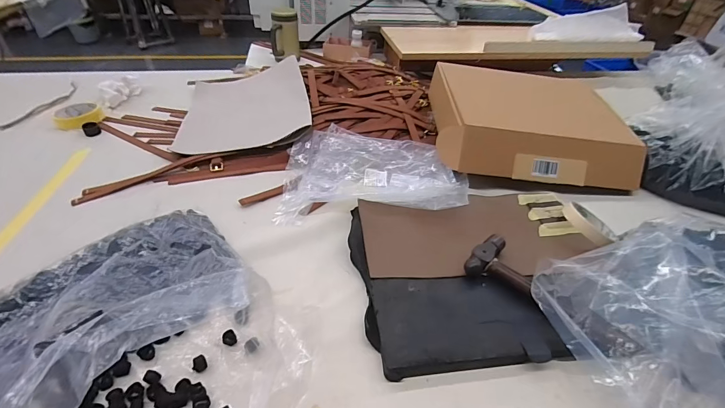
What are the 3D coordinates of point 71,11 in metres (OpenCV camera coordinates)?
(-1.190, -0.788, 1.456)

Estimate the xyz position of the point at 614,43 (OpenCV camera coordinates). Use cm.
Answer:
(82.1, -52.2, 115.8)

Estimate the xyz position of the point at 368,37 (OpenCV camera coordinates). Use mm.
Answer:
(23, -642, 1373)

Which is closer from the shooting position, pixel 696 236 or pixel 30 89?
pixel 696 236

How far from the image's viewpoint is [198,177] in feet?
2.096

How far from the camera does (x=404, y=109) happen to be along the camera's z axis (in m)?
0.802

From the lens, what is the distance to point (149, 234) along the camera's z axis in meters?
0.440

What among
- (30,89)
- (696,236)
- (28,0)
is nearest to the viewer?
(696,236)

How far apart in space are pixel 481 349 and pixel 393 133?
47.8cm

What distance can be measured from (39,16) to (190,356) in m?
1.560

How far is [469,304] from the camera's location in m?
0.424

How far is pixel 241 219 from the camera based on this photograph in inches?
21.74

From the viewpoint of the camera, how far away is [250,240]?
20.06 inches

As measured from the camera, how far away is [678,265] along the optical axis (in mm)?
445

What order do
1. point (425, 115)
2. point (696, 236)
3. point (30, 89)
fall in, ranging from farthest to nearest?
point (30, 89) → point (425, 115) → point (696, 236)

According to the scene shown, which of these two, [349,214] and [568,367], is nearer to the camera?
[568,367]

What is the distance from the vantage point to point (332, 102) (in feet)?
2.644

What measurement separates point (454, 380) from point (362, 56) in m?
1.087

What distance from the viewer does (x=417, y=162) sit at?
0.672 m

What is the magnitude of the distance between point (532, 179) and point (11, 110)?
1397 millimetres

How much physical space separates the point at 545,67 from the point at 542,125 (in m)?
0.463

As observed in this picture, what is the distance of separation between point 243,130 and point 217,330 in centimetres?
50.0
